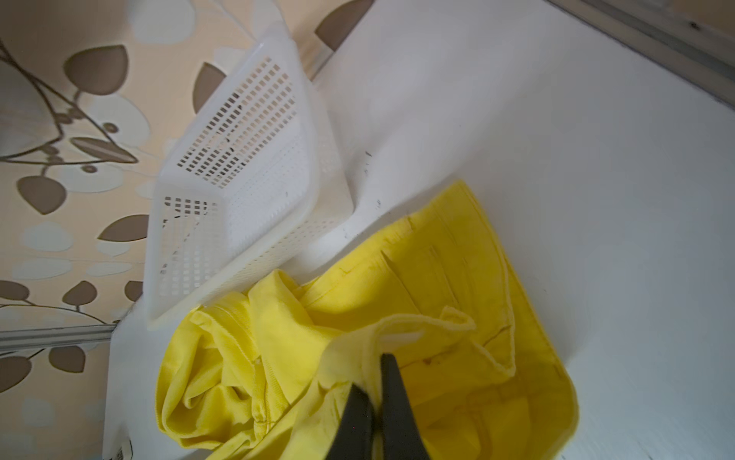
The surface at (619, 114) and the surface at (135, 265) sit about 0.883 m from each other.
In the depth comparison of the surface at (95, 347) and the surface at (246, 42), the closer one is the surface at (246, 42).
Of the surface at (156, 163) and the surface at (619, 114), the one in front from the camera's view is the surface at (619, 114).
The picture puts the surface at (662, 293) at a depth of 0.165 m.
By my estimate, the surface at (135, 265) is 0.617 m from the camera.
The distance between the lens and the surface at (422, 293) is 0.238 m.
